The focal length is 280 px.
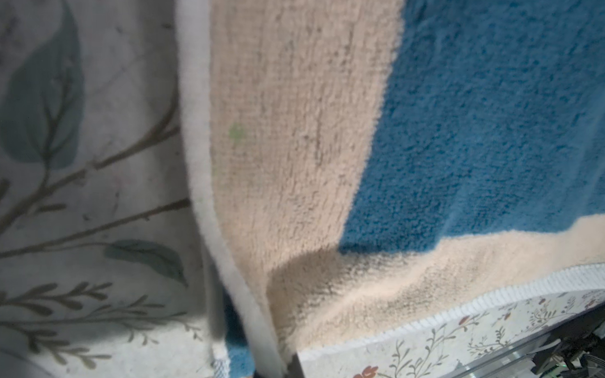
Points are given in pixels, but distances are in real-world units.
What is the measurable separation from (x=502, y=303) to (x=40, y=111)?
0.236 metres

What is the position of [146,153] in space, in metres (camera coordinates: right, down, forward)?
(-0.039, -0.008, 0.066)

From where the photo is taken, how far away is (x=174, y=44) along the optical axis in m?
0.060

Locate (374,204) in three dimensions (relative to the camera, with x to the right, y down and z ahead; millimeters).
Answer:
(22, 5, 89)

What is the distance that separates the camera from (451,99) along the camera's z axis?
79 millimetres

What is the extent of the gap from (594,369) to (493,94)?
444 mm

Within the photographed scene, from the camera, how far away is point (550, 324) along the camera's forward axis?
291 millimetres

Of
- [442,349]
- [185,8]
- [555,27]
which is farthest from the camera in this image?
[442,349]

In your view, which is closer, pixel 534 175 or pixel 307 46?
pixel 307 46

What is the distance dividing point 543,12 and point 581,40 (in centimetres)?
1.7

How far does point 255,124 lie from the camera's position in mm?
69

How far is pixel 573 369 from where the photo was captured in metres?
0.343

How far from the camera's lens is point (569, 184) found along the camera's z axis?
0.395ft

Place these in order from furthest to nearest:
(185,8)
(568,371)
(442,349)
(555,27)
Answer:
1. (568,371)
2. (442,349)
3. (555,27)
4. (185,8)

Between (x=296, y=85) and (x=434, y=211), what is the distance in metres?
0.061

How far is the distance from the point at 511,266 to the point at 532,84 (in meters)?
0.104

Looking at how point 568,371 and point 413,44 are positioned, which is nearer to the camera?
point 413,44

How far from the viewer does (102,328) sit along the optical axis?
0.259 feet

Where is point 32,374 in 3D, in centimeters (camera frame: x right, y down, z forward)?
(-8.1, 5.2, 7.2)

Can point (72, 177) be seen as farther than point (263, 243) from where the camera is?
No

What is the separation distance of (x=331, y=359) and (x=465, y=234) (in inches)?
3.53

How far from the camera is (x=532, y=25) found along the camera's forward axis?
0.079 metres

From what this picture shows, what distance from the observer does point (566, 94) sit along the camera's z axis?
0.301 feet
